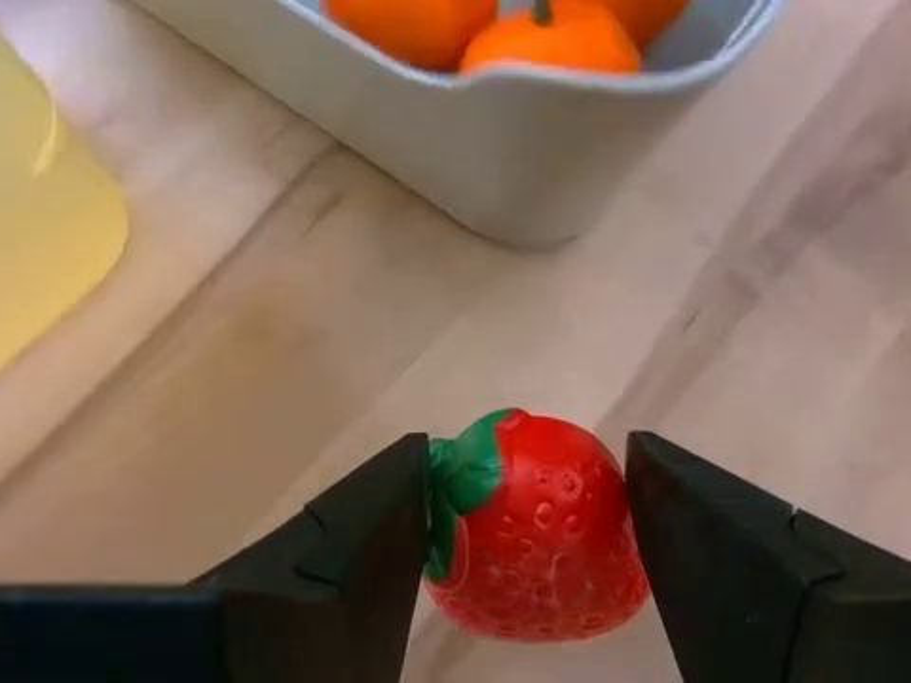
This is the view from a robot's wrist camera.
Work out how far the gripper fingertips are from the red strawberry. A rough figure will do.
Looks like 2 cm.
How far to the side of the end effector does the orange fruit near (x=566, y=35) lie? A rough figure will do.
Probably 1 cm to the right.
How far would the fingers have to move in a straight line to touch the grey bin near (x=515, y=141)? A rough figure will do.
It measures 6 cm.
How far should the end effector advance along its axis to be level with the orange fruit near (x=566, y=35)? A rough figure will do.
I'd say 5 cm.
